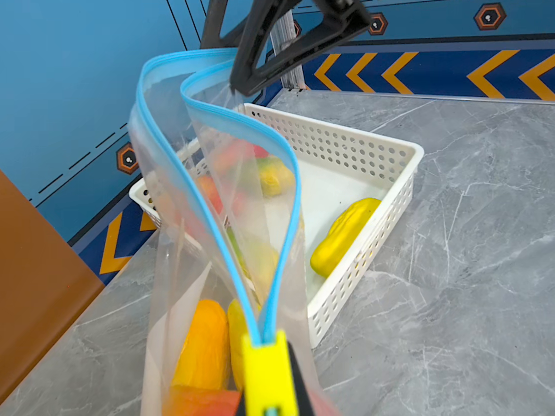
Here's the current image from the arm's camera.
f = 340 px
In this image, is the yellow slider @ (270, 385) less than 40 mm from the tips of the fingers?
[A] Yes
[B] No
[A]
